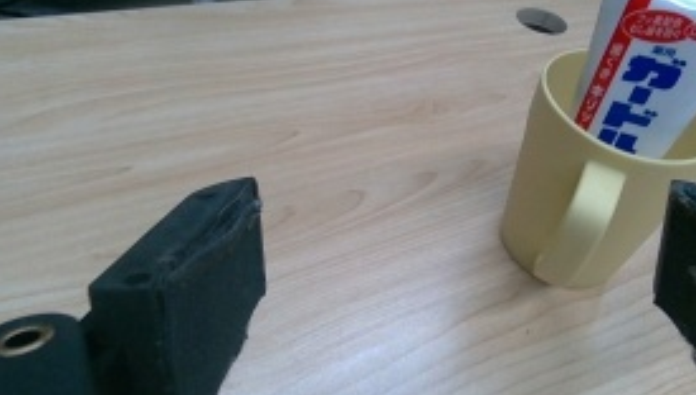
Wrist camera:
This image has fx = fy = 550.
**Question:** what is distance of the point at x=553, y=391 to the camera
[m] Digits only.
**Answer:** 0.246

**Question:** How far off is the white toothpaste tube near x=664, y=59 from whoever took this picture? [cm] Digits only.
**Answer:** 20.0

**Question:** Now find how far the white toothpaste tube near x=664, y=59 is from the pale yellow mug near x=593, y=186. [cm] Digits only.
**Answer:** 5.6

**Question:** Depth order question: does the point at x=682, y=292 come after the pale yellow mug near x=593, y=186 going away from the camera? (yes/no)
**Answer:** No

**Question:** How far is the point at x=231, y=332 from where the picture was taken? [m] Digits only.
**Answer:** 0.087

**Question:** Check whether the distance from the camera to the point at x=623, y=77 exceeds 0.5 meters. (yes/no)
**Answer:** No

